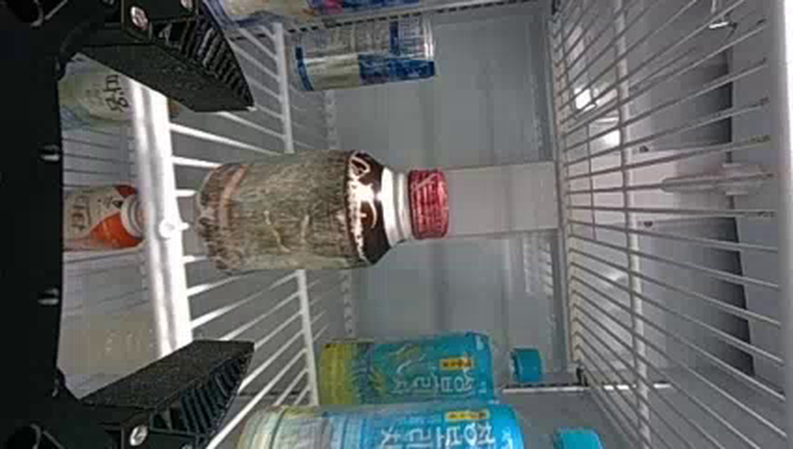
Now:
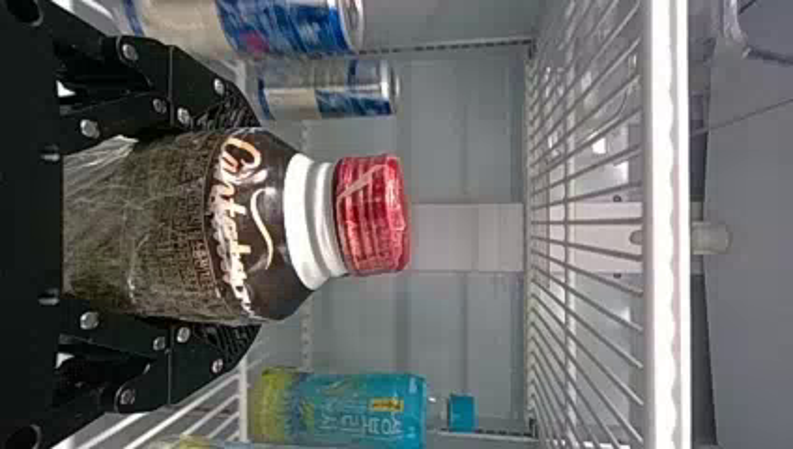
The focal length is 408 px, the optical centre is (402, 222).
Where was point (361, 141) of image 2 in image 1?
[386, 109]
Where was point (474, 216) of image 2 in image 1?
[506, 176]
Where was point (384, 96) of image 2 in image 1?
[428, 57]
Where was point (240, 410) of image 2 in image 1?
[310, 384]
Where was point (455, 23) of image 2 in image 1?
out of view
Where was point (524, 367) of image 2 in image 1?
[565, 320]
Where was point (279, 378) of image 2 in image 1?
[342, 350]
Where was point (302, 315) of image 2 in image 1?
[343, 290]
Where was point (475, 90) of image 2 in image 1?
[498, 49]
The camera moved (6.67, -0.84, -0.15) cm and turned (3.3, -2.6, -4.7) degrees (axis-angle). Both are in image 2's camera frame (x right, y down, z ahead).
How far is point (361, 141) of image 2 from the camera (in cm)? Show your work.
In image 1: (386, 109)
Lens distortion: small
With the camera's turn undone = (386, 109) rotated by (-3.3, 2.6, 4.7) degrees = (413, 134)
Disparity in x = 413 - 361 = 52 px
Pixels from centre = 413 - 402 = 11 px
Depth = (focal length · move right - pixels from centre · move ahead) / disparity = (408 · 6.67 - 11 · (-0.15)) / 52 = (2721.36 - (-1.65)) / 52 = 2723.01 / 52 = 52.4 cm
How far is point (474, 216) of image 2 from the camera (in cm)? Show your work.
In image 1: (506, 176)
Lens distortion: small
With the camera's turn undone = (506, 176) rotated by (-3.3, 2.6, 4.7) degrees = (528, 209)
Disparity in x = 528 - 474 = 54 px
Pixels from centre = 528 - 402 = 126 px
Depth = (focal length · move right - pixels from centre · move ahead) / disparity = (408 · 6.67 - 126 · (-0.15)) / 54 = (2721.36 - (-18.9)) / 54 = 2740.26 / 54 = 50.7 cm
